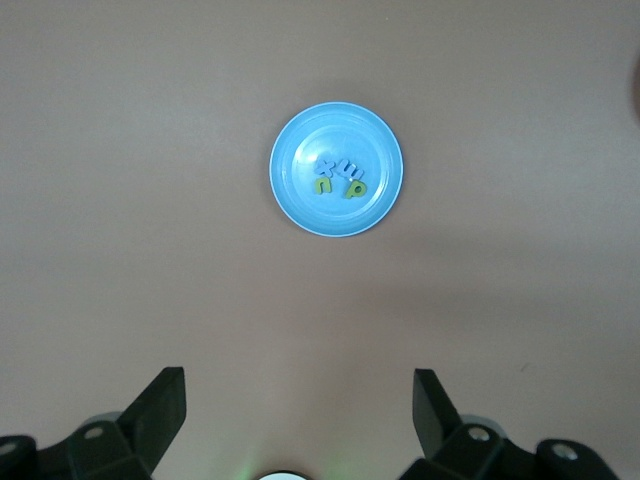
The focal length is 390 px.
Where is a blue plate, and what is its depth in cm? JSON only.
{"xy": [336, 157], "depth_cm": 59.5}
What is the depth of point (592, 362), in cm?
64.9
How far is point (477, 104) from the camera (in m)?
0.58
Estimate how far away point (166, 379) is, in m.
0.14
